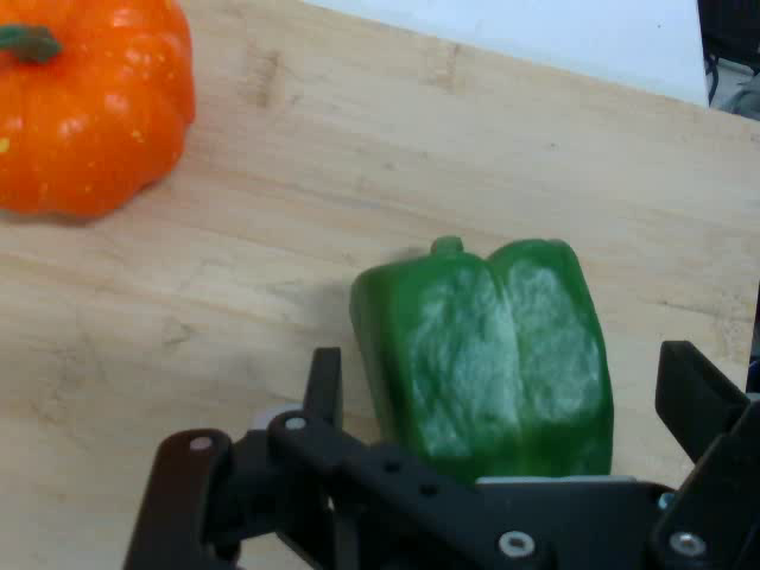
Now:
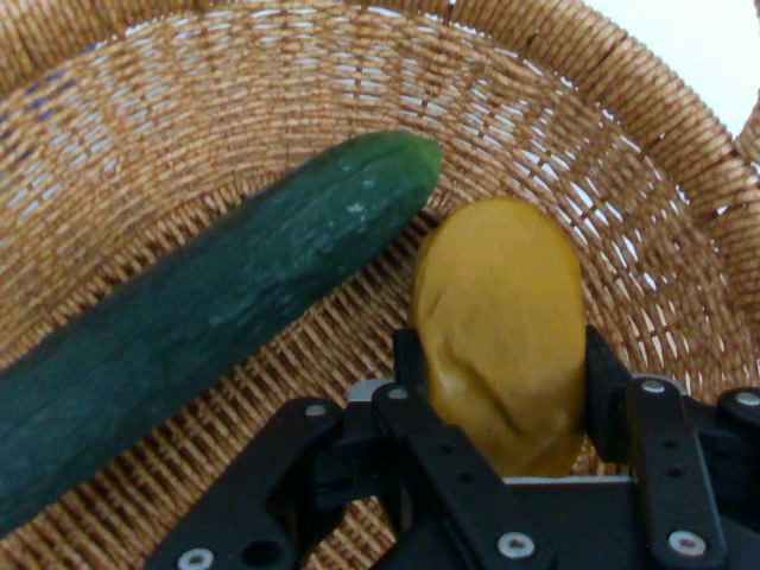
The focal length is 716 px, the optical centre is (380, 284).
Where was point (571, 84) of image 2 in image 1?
out of view
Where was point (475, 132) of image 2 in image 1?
out of view
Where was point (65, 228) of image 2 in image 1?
out of view
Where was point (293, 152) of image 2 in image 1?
out of view
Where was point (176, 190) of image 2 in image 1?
out of view
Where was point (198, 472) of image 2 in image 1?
out of view
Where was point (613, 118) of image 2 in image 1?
out of view
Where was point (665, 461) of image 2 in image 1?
on the gripper
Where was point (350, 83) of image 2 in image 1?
out of view
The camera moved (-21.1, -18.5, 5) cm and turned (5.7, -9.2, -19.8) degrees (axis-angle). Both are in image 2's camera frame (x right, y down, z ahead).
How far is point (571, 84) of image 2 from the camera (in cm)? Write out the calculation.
Match in image 1: out of view, so can't triangulate
Estimated depth ≈ 21.3 cm
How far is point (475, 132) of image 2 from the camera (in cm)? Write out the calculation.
Match in image 1: out of view, so can't triangulate
Estimated depth ≈ 24.6 cm
